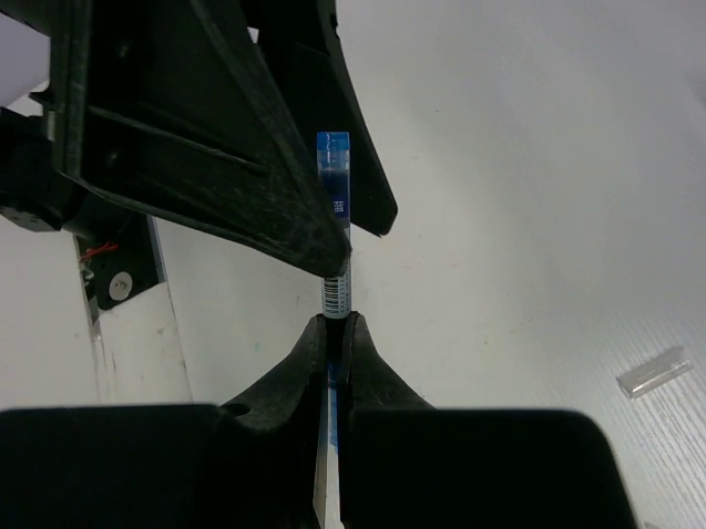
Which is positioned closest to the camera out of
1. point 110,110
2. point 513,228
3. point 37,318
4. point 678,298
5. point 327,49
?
point 110,110

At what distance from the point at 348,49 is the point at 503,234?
25.4cm

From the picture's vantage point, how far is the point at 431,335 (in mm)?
332

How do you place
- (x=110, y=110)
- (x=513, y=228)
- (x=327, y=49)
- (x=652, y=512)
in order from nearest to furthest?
(x=110, y=110)
(x=327, y=49)
(x=652, y=512)
(x=513, y=228)

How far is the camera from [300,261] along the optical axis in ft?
0.424

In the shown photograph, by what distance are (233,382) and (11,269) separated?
1.190 feet

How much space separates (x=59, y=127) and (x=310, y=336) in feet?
0.298

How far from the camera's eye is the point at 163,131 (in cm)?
12.1

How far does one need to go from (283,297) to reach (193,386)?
116 millimetres

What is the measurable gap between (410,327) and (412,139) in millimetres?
166

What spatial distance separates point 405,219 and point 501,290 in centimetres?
9.8

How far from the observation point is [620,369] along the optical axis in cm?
28.2

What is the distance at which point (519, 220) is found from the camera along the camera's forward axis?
0.334 meters

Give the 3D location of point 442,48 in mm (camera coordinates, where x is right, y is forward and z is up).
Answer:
(83, 404, 201)

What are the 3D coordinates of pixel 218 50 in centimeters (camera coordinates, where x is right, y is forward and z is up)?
(-3.3, 10.9, 5.4)

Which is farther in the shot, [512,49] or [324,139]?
[512,49]

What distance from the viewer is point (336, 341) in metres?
0.115

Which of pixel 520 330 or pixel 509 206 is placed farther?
pixel 509 206

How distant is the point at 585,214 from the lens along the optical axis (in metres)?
0.319

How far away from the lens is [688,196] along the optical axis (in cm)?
29.9

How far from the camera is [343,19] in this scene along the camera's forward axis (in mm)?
458

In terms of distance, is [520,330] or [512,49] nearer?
[520,330]

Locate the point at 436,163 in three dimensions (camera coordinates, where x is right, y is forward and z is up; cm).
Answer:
(7.1, 37.3, 8.6)
